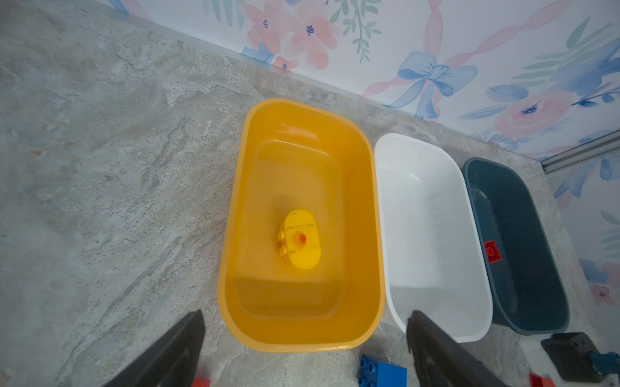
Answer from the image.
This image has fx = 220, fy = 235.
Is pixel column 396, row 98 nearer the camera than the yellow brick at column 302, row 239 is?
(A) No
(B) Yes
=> (A) No
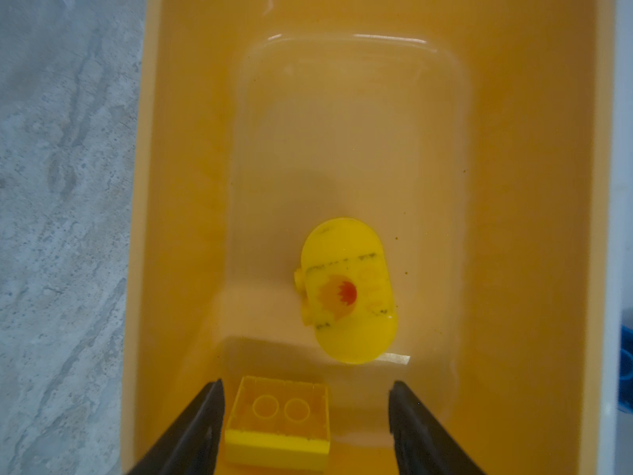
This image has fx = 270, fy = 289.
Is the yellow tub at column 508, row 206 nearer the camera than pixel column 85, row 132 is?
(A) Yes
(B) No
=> (A) Yes
